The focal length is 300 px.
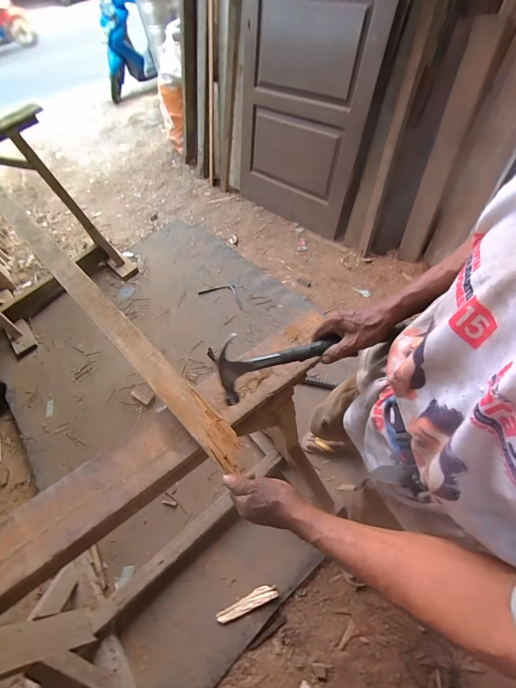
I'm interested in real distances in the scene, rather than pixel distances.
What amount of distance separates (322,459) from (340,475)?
8.8cm

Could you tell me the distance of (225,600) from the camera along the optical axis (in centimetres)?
96.9

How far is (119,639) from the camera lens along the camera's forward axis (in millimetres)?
921

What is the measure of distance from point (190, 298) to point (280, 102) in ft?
3.878

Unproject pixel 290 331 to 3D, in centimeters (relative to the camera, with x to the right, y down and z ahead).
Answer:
(7.0, -2.6, 64.1)

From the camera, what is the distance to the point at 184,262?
1.869 m

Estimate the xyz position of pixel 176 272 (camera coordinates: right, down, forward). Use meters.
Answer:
(-0.495, -0.433, 1.809)

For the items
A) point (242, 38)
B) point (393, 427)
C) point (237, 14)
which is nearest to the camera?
point (393, 427)

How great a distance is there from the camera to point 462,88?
104.5 cm

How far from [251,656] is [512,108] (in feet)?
6.700

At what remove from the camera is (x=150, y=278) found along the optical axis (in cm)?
180.2

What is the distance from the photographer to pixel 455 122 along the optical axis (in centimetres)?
110.5

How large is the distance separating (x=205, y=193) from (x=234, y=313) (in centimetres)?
117.3

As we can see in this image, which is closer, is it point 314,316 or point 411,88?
point 314,316

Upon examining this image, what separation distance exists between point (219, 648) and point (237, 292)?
57.51 inches

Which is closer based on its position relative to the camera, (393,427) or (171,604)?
(393,427)

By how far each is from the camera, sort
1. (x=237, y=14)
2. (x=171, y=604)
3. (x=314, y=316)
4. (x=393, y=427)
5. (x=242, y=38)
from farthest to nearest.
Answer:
(x=242, y=38)
(x=237, y=14)
(x=171, y=604)
(x=314, y=316)
(x=393, y=427)

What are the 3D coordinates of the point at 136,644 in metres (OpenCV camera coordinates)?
(-0.366, 0.904, 0.898)

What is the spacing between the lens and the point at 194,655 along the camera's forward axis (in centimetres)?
90.2

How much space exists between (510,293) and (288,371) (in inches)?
16.79

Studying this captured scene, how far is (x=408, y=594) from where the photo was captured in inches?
11.77

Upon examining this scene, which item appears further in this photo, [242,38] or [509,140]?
[242,38]

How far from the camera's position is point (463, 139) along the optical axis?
114.2 cm
